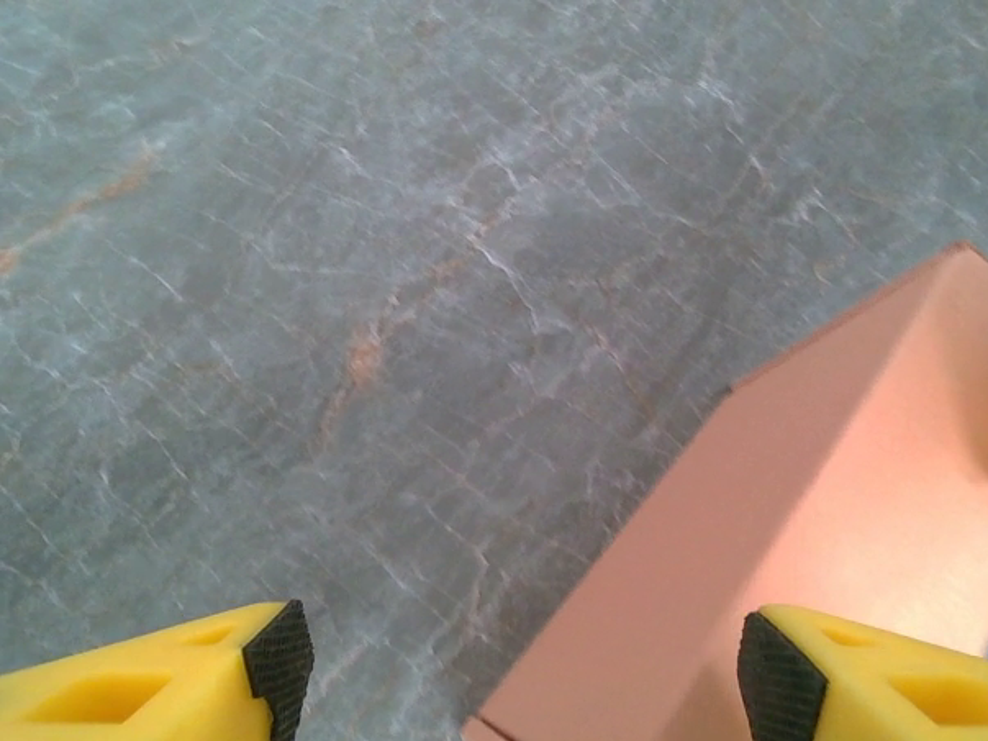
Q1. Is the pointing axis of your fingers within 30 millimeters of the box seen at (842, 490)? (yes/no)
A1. no

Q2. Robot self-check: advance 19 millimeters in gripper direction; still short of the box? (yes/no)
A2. yes

